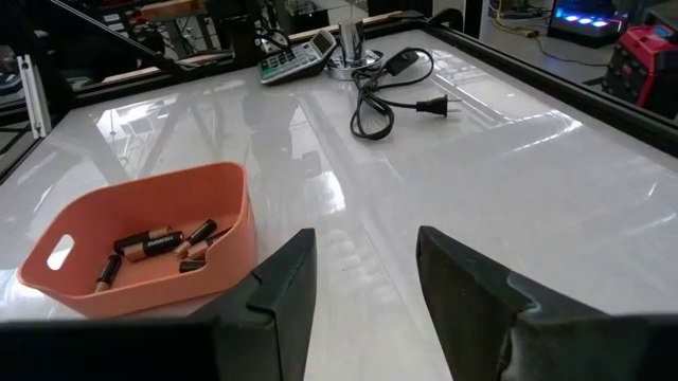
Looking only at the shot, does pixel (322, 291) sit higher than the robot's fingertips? No.
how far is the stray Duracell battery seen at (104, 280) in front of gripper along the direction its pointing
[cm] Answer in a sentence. Ignoring sideways offset, the stray Duracell battery seen at (104, 280) is ahead of the fingertips along the tool axis by 13.6 cm.
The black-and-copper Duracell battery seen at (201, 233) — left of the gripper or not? yes
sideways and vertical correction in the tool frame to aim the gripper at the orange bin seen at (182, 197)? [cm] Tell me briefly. Go 14.7 cm to the left and 5.7 cm down.
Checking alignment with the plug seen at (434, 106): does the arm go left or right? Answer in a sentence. Relative to the end effector, the plug seen at (434, 106) falls on the right.
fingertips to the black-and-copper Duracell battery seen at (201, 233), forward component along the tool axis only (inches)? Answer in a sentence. Counting only the direction the gripper points, the black-and-copper Duracell battery seen at (201, 233) is ahead of the jaw tips by 6.6 in.
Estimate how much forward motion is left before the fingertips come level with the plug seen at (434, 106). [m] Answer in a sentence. Counting only the direction the gripper points, the plug seen at (434, 106) is ahead of the jaw tips by 0.319 m.
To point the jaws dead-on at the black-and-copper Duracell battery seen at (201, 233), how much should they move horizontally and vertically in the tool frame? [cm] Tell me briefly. It's 12.7 cm to the left and 8.3 cm down.
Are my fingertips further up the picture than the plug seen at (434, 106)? No.
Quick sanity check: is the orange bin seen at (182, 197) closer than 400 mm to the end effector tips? yes
